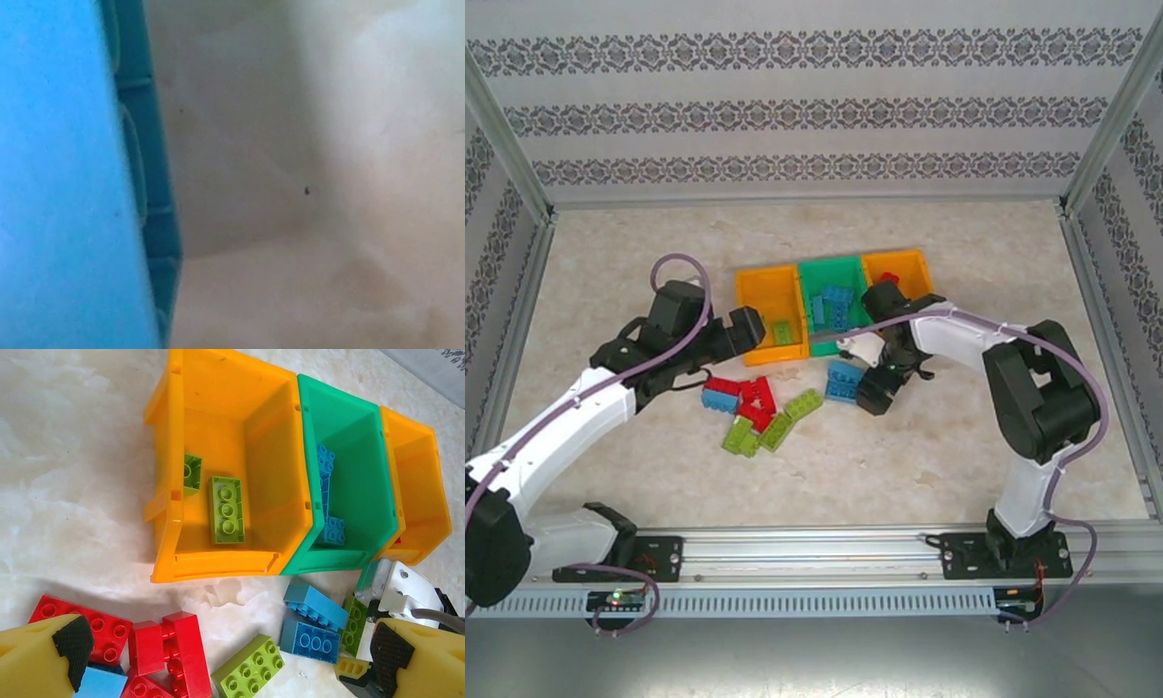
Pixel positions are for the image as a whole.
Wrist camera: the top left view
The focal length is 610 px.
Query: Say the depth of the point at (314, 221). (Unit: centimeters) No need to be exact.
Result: 8
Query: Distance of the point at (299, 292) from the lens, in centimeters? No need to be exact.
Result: 8
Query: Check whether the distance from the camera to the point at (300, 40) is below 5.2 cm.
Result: Nope
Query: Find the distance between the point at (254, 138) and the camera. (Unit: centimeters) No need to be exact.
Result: 8
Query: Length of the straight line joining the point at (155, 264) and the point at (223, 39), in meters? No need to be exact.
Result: 0.03
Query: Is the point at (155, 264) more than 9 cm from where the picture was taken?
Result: Nope
